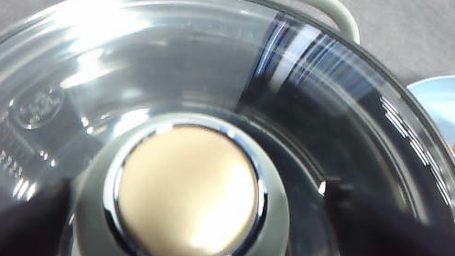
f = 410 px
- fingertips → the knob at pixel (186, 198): 16 millimeters
